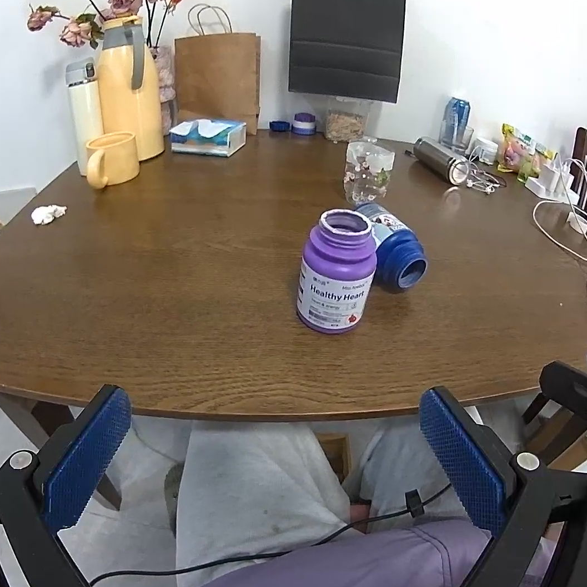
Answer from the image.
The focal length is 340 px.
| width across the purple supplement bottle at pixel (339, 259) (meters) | 0.058 |
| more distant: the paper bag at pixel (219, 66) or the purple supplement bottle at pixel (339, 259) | paper bag |
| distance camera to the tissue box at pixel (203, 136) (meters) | 0.595 |
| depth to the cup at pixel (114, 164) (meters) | 0.515 |
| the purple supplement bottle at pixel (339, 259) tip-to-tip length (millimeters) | 107 |
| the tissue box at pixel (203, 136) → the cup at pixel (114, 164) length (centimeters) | 17.9 |
